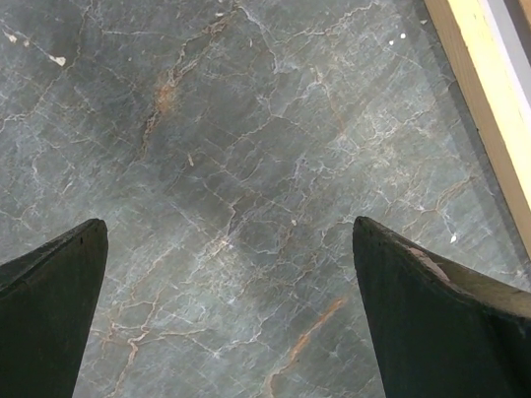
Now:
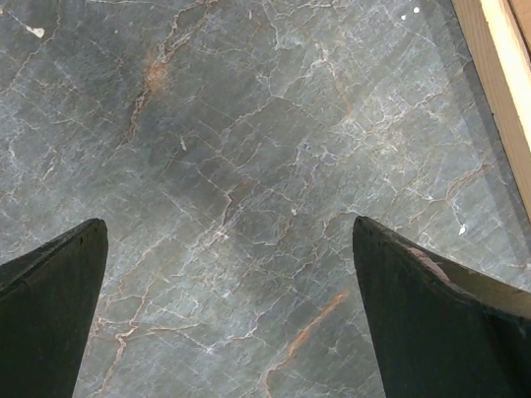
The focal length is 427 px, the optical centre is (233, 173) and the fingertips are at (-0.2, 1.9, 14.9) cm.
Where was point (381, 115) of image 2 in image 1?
[373, 132]
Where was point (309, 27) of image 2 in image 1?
[305, 52]
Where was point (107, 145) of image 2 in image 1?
[121, 161]
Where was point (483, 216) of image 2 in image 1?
[472, 225]
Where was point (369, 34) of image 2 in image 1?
[360, 58]
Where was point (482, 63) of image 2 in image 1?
[464, 82]
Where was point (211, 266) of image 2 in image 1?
[217, 274]
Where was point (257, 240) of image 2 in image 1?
[260, 249]
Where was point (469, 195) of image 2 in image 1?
[459, 205]
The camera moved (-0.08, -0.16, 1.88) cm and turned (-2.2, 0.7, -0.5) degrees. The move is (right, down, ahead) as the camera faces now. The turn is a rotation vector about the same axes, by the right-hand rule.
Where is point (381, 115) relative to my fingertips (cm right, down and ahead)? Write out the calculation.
Same point in image 1: (373, 132)
Lens distortion: small
With the camera's turn undone = (373, 132) rotated by (2.2, -0.7, 0.5) degrees = (368, 117)
Shift in x = 368 - 381 = -13 px
Pixels from centre = 368 - 233 = 135 px
Depth = (focal length * move right - pixels from centre * move ahead) / shift = (427 * (-0.08) - 135 * 1.88) / (-13) = (-34.16 - 253.8) / (-13) = -287.96 / (-13) = 22.2 cm
Right of the camera = (x - centre x) * depth / focal length = (381 - 233) * 22.2 / 427 = 7.7 cm
Down from the camera = (y - centre y) * depth / focal length = (115 - 173) * 22.2 / 427 = -3.0 cm
Offset = (right, down, depth) - fingertips = (7.7, -3.0, 22.2) - (-0.2, 1.9, 14.9) = (7.9, -4.9, 7.3) cm
Would the fingertips close on that exact spot? no
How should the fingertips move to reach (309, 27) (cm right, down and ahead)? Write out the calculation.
Same point in image 1: (305, 52)
Lens distortion: small
With the camera's turn undone = (305, 52) rotated by (2.2, -0.7, 0.5) degrees = (302, 35)
Shift in y = 35 - 27 = 8 px, too small to triangulate
Estimated depth: about 21.0 cm
Right of the camera = (x - centre x) * depth / focal length = (309 - 233) * 21.0 / 427 = 3.7 cm
Down from the camera = (y - centre y) * depth / focal length = (27 - 173) * 21.0 / 427 = -7.2 cm
Offset = (right, down, depth) - fingertips = (3.7, -7.2, 21.0) - (-0.2, 1.9, 14.9) = (3.9, -9.1, 6.1) cm
Would the fingertips close on that exact spot? no
